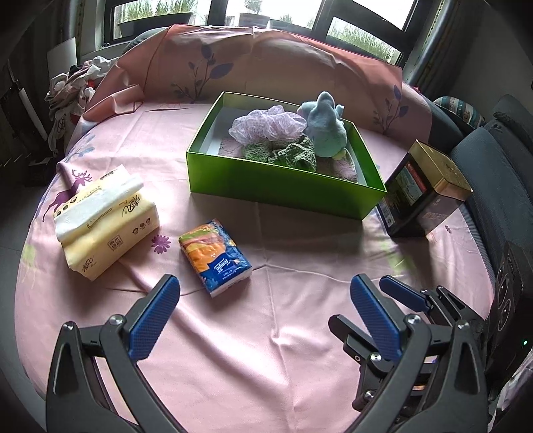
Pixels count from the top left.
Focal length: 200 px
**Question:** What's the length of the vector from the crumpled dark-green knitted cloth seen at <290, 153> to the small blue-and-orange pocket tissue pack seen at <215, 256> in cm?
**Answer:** 15.5

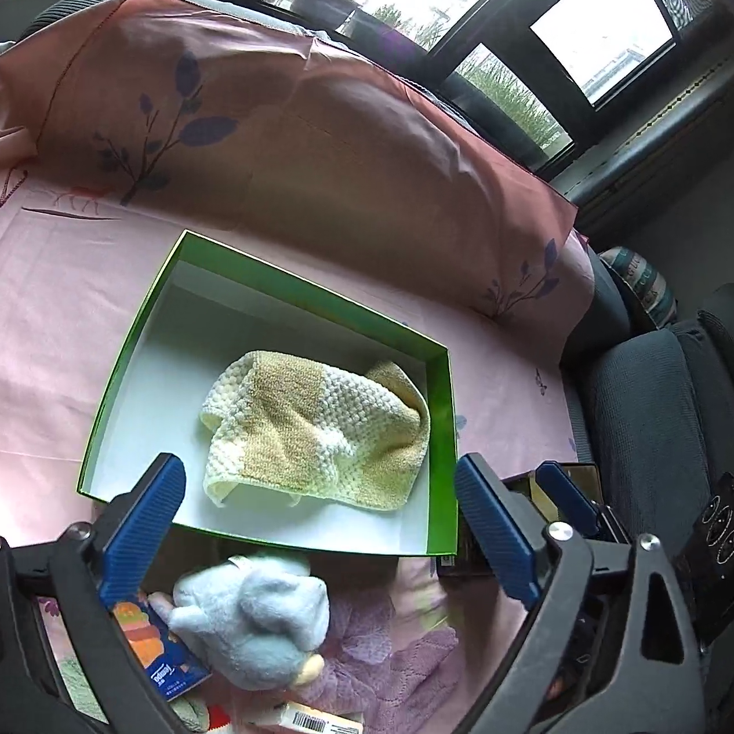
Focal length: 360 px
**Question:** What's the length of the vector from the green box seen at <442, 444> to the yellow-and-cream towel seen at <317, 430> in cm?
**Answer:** 12.2

